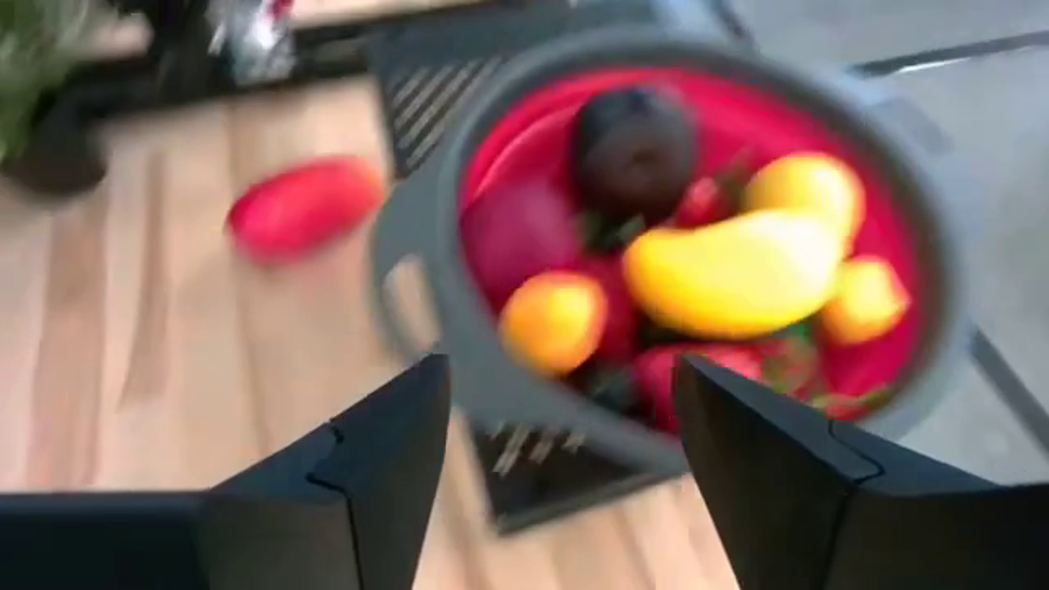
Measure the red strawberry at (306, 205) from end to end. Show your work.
True span ≈ 11.6 cm
Edge pixels: (234, 242), (375, 171)
Apparent span = √((375 − 234)² + (242 − 171)²) = 158 px
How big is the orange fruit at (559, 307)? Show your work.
True span ≈ 3.3 cm
Edge pixels: (530, 366), (577, 274)
Apparent span = √((577 − 530)² + (366 − 274)²) = 103 px
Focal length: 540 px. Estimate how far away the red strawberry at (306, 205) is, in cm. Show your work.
Distance = focal length × true span ÷ apparent span = 540 × 11.6 ÷ 158 = 39.6 cm
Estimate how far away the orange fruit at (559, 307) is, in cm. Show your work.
Distance = focal length × true span ÷ apparent span = 540 × 3.3 ÷ 103 = 17.3 cm
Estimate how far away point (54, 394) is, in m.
0.362
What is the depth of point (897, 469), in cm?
6.1
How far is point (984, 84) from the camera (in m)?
1.872
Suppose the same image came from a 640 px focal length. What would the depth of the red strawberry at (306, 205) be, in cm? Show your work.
Distance = focal length × true span ÷ apparent span = 640 × 11.6 ÷ 158 = 47.0 cm
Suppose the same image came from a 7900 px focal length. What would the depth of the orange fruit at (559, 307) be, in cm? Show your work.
Distance = focal length × true span ÷ apparent span = 7900 × 3.3 ÷ 103 = 253.1 cm
